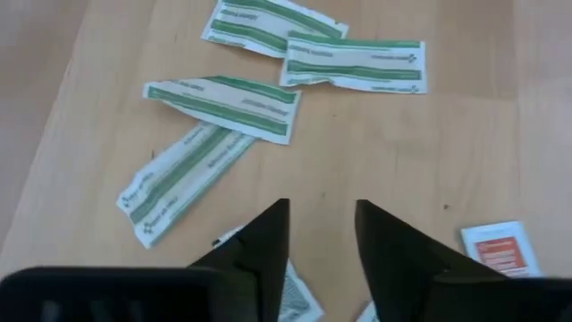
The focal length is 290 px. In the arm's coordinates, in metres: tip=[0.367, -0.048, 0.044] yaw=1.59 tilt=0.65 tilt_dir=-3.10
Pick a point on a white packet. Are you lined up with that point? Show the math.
White packet: at (364, 65)
Where the gripper would land, going straight down: (309, 225)
Offset right in the image ≈ 0.035 m
Offset up in the image ≈ 0.093 m
Image right, in the arm's axes = (cos(yaw), sin(yaw)) = (cos(1.59), sin(1.59)) = (-0.019, 1.000)
Image up, in the arm's axes = (-sin(yaw), cos(yaw)) = (-1.000, -0.019)
Move = offset right * image right + offset up * image up = 0.035 * (-0.019, 1.000) + 0.093 * (-1.000, -0.019) = (-0.094, 0.033) m
Goal = tip + move = (0.367, -0.048) + (-0.094, 0.033) = (0.273, -0.015) m
Length of the move = sqrt((-0.094)^2 + 0.033^2) = 0.100 m
Lined up (within 0.02 m)? 0.100 >= 0.02, so no
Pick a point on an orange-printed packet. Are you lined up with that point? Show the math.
Orange-printed packet: at (497, 244)
Where the gripper would land, going straight down: (309, 225)
Offset right in the image ≈ 0.096 m
Offset up in the image ≈ -0.011 m
Image right, in the arm's axes = (cos(yaw), sin(yaw)) = (cos(1.59), sin(1.59)) = (-0.019, 1.000)
Image up, in the arm's axes = (-sin(yaw), cos(yaw)) = (-1.000, -0.019)
Move = offset right * image right + offset up * image up = 0.096 * (-0.019, 1.000) + (-0.011) * (-1.000, -0.019) = (0.009, 0.096) m
Goal = tip + move = (0.367, -0.048) + (0.009, 0.096) = (0.376, 0.048) m
Length of the move = sqrt(0.009^2 + 0.096^2) = 0.096 m
Lined up (within 0.02 m)? 0.096 >= 0.02, so no
